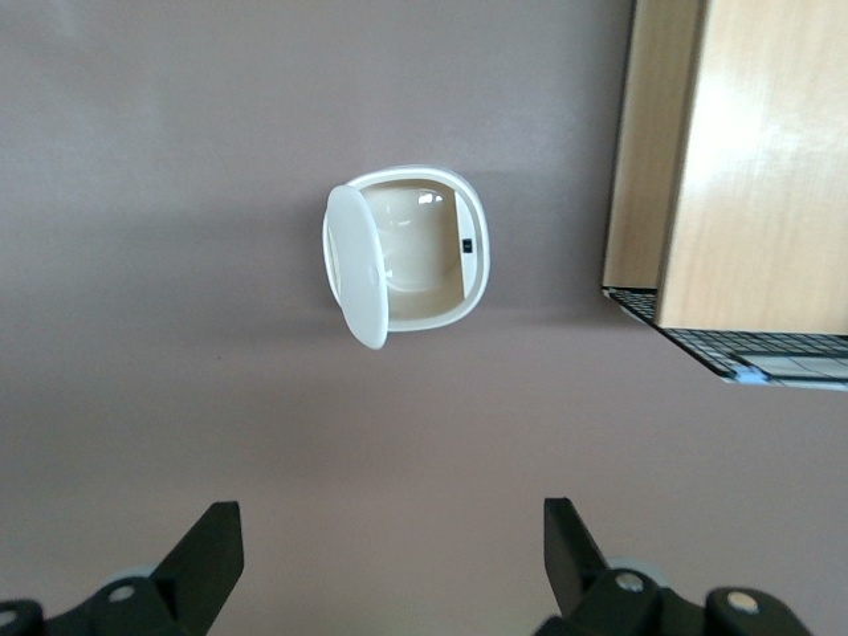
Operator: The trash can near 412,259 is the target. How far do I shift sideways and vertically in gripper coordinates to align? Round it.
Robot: 1 centimeter left, 7 centimeters up
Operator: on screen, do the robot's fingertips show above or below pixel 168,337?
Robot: below
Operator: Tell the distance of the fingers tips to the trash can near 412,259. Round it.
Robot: 40 centimeters
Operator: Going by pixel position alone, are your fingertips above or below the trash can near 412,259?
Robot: below
